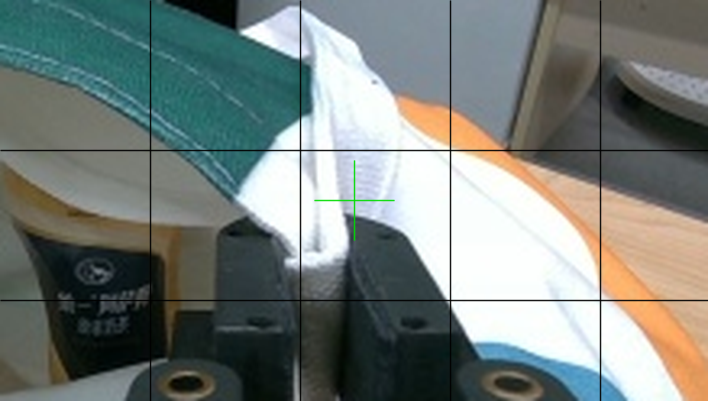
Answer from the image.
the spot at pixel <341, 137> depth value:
5.4 in
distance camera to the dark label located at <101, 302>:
8.9 in
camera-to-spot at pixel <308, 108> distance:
5.5 in
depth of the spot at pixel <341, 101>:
5.7 in
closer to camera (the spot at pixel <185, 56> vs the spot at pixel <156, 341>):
The spot at pixel <185, 56>
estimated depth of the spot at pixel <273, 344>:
3.0 in
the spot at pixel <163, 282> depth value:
9.2 in
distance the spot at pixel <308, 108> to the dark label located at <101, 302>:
5.0 in
